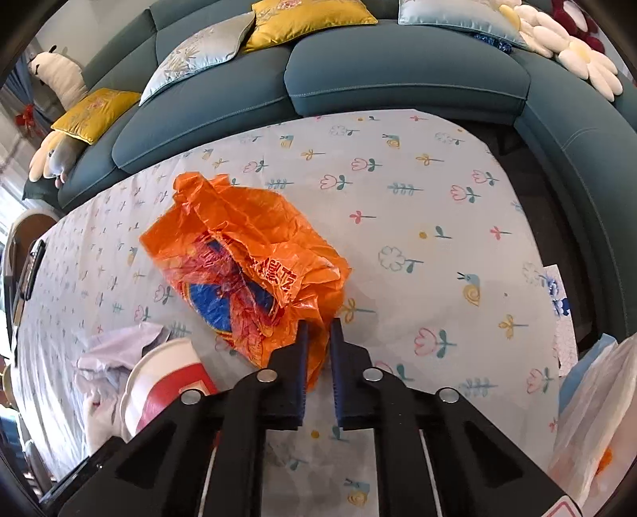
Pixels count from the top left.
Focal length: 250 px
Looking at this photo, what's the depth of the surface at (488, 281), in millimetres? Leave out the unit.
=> 124
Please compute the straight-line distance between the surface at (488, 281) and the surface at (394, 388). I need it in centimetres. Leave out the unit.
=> 10.0
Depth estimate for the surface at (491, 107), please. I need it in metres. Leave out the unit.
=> 0.467
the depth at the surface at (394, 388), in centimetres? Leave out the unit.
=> 6.9
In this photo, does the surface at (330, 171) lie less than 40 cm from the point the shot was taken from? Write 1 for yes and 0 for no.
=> 1
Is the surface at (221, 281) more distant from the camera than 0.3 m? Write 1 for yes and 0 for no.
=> 0
